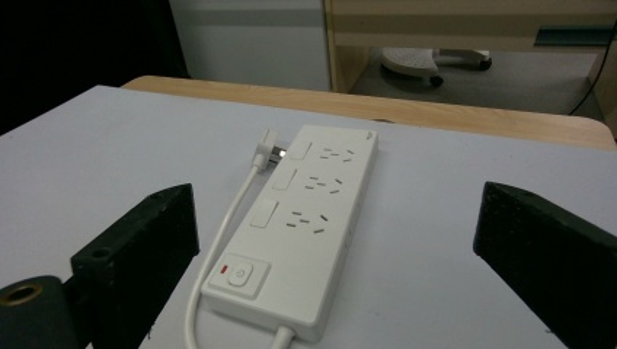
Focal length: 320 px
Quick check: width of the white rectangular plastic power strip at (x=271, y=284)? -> 8.7 centimetres
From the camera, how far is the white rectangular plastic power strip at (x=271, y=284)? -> 21.4 centimetres
